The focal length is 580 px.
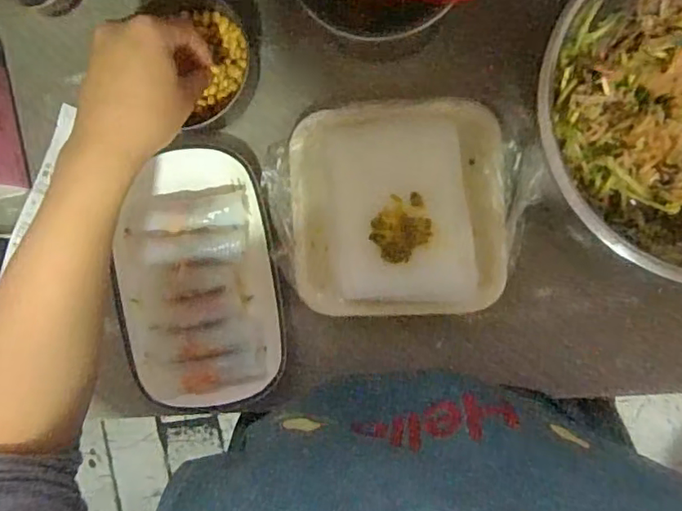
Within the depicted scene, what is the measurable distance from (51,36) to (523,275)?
0.42 meters

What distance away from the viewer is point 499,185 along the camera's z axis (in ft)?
1.38

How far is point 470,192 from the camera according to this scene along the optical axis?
0.44m

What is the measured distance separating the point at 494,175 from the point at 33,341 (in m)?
0.32

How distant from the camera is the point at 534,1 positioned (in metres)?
0.43

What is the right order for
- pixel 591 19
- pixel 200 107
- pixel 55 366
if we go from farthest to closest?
pixel 200 107
pixel 591 19
pixel 55 366

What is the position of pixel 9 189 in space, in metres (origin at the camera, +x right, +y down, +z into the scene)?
(-0.257, -0.051, 0.439)

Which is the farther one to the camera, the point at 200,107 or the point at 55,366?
the point at 200,107

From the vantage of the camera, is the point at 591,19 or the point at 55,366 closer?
the point at 55,366

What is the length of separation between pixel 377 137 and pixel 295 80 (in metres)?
0.10

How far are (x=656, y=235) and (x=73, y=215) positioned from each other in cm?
36.9

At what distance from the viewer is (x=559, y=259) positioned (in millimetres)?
441

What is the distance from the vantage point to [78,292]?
0.33 m

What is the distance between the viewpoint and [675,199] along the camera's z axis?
0.42 metres

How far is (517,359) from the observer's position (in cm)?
44.5

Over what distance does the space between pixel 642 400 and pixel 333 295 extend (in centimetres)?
111.2

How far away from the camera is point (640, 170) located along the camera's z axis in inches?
16.30

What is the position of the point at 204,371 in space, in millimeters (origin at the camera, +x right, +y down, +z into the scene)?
(-106, 90, 446)

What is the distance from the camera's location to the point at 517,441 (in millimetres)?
291

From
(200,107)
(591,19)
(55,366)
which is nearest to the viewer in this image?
(55,366)

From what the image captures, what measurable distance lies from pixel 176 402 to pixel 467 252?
0.25 m

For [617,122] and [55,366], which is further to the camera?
[617,122]

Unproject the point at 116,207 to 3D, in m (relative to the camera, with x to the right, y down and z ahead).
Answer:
(-0.135, -0.029, 0.343)
